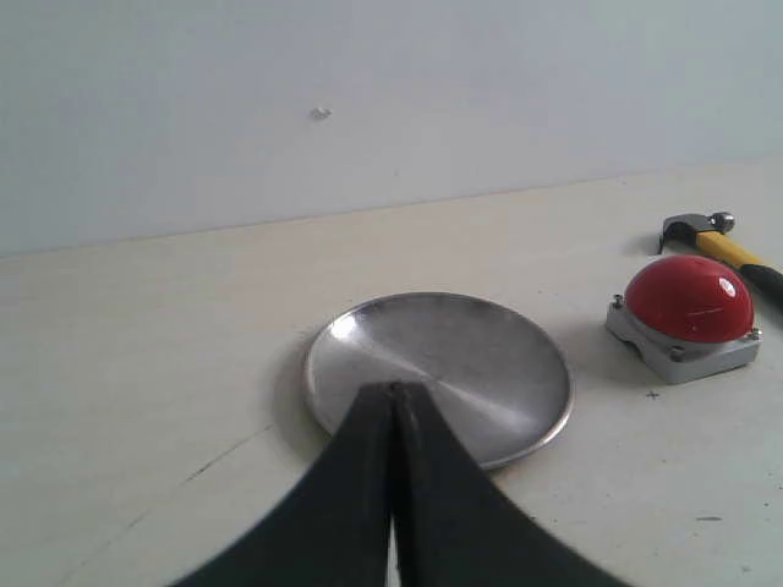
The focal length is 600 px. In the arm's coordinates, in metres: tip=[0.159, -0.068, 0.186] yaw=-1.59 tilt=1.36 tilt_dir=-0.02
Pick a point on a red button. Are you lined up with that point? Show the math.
Red button: at (691, 299)
Where the gripper would land if lowered straight down: below the image
Gap right in the image ≈ 0.212 m
Gap up in the image ≈ 0.264 m
Image right, in the arm's axes = (cos(yaw), sin(yaw)) = (cos(-1.59), sin(-1.59)) = (-0.019, -1.000)
Image up, in the arm's axes = (-sin(yaw), cos(yaw)) = (1.000, -0.019)
Move = gap right × image right + gap up × image up = 0.212 × (-0.019, -1.000) + 0.264 × (1.000, -0.019) = (0.260, -0.217) m
New position = tip + move = (0.159, -0.068) + (0.260, -0.217) = (0.419, -0.285) m
Distance to move = √(0.260² + (-0.217)²) = 0.339 m
Lined up (within 0.02 m)? 0.339 ≥ 0.02, so no
